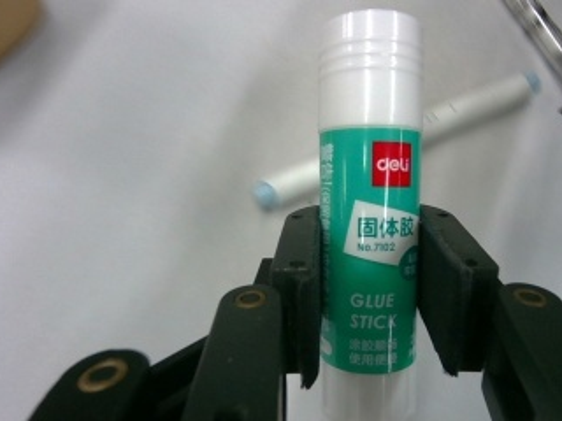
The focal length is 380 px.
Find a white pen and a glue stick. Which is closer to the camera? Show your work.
White pen: pixel (489, 100), depth ≈ 17.4 cm
Glue stick: pixel (369, 53), depth ≈ 7.0 cm
Depths: 7.0 < 17.4
Closer: glue stick
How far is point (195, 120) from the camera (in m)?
0.166
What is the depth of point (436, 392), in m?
0.150
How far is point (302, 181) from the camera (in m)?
0.153
